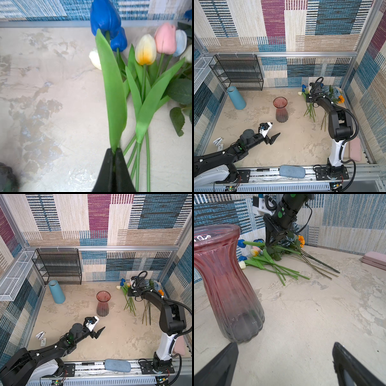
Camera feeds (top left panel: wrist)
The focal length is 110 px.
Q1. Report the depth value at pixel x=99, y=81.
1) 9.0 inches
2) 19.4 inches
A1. 1

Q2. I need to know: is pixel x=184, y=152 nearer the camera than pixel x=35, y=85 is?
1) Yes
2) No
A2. 1

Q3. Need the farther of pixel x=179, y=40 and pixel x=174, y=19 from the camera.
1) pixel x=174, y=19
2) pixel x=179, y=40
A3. 1

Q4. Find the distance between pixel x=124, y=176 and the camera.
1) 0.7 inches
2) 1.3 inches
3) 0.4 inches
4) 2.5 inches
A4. 4

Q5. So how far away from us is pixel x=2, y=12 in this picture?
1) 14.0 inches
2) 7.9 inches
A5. 1

